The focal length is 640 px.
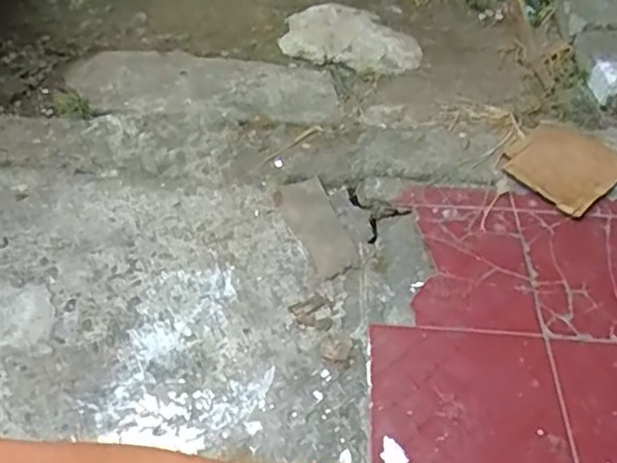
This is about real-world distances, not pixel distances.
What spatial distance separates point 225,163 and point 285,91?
197 millimetres

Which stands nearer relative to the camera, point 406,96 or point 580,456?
point 580,456

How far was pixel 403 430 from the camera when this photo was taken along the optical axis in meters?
0.657

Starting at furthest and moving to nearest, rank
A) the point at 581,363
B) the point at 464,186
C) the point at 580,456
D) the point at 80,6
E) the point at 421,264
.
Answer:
the point at 80,6 → the point at 464,186 → the point at 421,264 → the point at 581,363 → the point at 580,456

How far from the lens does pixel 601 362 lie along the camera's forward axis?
28.85 inches

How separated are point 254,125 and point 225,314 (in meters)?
0.360

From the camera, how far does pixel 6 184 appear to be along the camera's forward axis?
0.952 meters

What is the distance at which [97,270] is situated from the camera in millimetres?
821

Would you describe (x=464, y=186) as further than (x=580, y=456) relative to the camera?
Yes

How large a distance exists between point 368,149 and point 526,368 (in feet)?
1.295

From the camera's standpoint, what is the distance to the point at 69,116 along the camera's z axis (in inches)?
40.76

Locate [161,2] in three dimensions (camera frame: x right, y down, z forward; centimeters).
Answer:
(-30.3, -47.3, 130.0)

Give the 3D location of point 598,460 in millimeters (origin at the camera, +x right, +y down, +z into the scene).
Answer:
(288, 228, 651)

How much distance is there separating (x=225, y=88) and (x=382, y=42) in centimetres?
33.3

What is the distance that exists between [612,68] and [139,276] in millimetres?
853

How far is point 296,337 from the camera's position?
2.512 feet

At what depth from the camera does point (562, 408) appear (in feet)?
2.251

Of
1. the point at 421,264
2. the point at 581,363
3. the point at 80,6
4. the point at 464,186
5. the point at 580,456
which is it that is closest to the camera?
the point at 580,456

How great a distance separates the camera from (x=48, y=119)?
103.9cm

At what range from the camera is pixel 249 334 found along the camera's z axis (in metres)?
0.764

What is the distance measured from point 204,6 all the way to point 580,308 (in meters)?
0.926

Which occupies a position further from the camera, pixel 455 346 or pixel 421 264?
pixel 421 264

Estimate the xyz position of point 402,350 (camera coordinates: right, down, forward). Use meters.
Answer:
(0.105, 0.133, 0.724)
